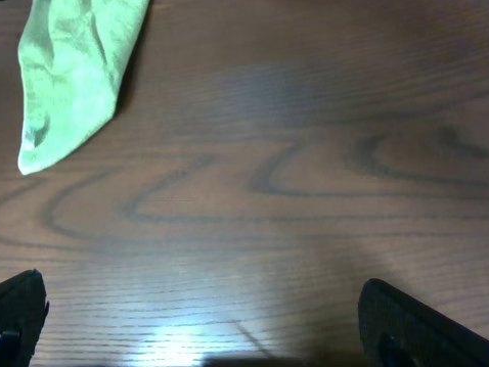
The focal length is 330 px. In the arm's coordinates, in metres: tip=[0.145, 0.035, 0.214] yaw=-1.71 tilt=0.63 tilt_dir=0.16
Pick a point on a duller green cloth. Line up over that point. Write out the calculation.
Duller green cloth: at (79, 35)
Going straight down, the gripper lands at: (253, 258)
Error right in the picture ~ -0.167 m
Error up in the picture ~ 0.222 m
Picture right, in the arm's axes = (cos(yaw), sin(yaw)) = (cos(-1.71), sin(-1.71)) = (-0.139, -0.990)
Picture up, in the arm's axes = (-sin(yaw), cos(yaw)) = (0.990, -0.139)
Move = error right * picture right + error up * picture up = -0.167 * (-0.139, -0.990) + 0.222 * (0.990, -0.139) = (0.243, 0.134) m
Goal = tip + move = (0.145, 0.035) + (0.243, 0.134) = (0.388, 0.169) m
Length of the move = sqrt(0.243**2 + 0.134**2) = 0.277 m
Lined up to begin with (within 0.02 m)? 0.277 >= 0.02, so no
